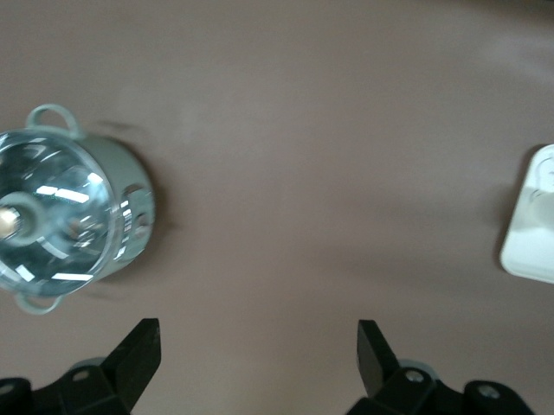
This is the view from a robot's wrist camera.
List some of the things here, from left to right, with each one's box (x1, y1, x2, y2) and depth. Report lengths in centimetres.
1. pot with glass lid: [0, 104, 154, 314]; 54.8 cm
2. white plastic object: [500, 144, 554, 284]; 55.6 cm

